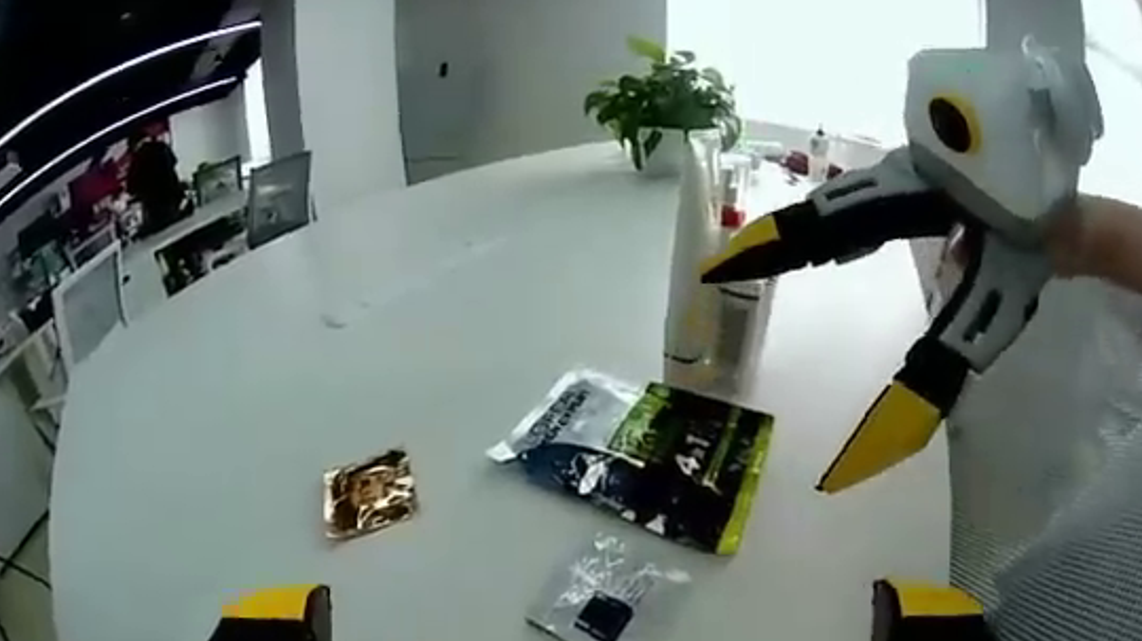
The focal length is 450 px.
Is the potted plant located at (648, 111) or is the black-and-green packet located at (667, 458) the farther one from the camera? the potted plant
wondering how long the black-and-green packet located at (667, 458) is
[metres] 0.160 metres
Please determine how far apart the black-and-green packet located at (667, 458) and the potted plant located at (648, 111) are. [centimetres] 93.5 centimetres
